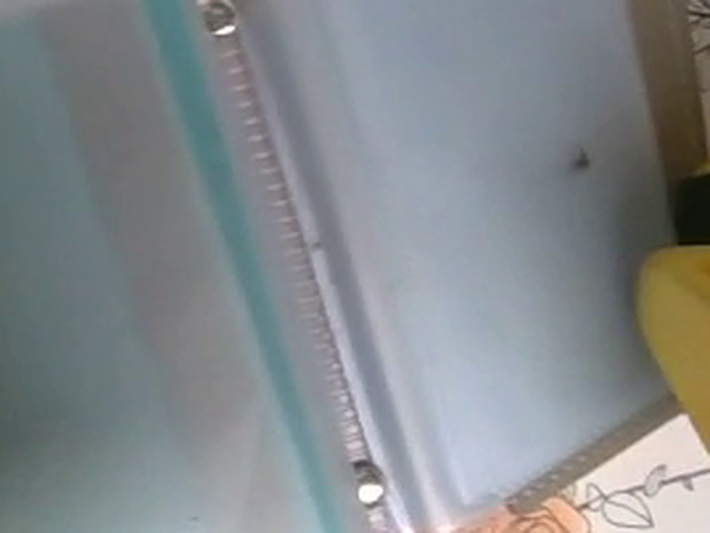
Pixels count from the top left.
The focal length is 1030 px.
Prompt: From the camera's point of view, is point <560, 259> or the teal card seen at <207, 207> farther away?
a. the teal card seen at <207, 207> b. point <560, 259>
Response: b

